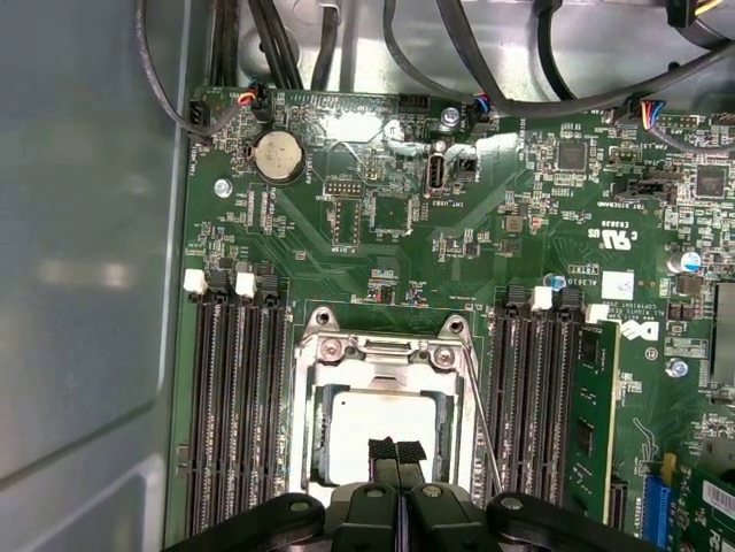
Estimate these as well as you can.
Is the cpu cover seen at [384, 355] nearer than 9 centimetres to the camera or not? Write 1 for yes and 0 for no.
0

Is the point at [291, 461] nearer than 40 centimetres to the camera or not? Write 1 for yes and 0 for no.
1

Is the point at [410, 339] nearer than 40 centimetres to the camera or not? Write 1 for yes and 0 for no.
1

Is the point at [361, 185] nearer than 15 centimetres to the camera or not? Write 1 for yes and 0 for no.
0

